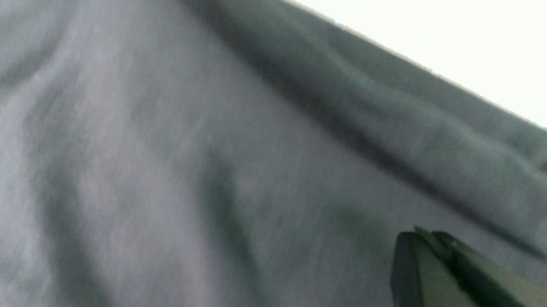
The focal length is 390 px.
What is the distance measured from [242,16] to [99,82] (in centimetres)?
7.1

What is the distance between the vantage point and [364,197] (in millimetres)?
163

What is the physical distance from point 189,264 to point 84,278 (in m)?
0.048

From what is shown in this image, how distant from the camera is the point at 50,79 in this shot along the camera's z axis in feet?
0.594

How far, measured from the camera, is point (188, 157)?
16.8cm

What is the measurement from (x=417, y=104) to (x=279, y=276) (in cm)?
9.2

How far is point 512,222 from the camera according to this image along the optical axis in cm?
15.3

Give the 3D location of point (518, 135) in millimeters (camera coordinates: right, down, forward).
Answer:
(97, -10, 159)

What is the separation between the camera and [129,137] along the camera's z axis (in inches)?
6.72

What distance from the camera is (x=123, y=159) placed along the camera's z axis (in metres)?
0.170

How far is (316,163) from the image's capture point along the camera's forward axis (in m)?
0.166

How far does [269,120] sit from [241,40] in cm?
4.0

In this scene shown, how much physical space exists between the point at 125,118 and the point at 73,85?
31mm

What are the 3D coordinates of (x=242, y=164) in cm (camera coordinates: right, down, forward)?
(-1.7, 0.2, 16.8)

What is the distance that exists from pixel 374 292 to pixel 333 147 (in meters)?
0.061

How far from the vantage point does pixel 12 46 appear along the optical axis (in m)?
0.189

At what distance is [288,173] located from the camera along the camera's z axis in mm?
166

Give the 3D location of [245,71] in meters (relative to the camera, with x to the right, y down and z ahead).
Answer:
(-0.016, -0.040, 0.173)
